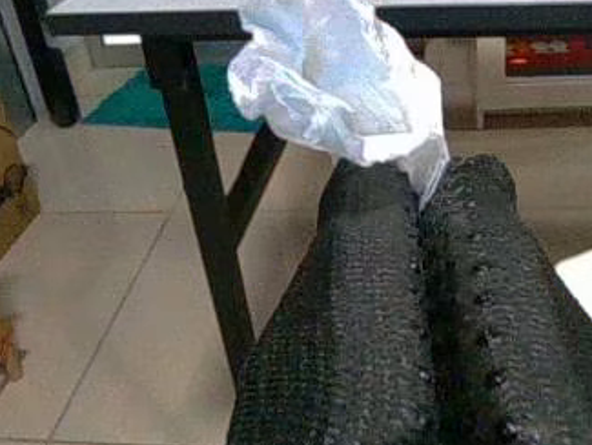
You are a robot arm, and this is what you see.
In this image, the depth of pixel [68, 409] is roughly 114.0 centimeters.
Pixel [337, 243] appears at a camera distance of 7.3 centimeters.
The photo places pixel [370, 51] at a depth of 9.1 centimeters.
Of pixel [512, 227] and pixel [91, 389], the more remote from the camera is pixel [91, 389].
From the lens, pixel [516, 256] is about 7.2 centimeters away.
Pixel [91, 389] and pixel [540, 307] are 116.8 centimeters apart.
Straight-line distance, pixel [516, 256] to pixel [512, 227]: 0.8 centimeters.
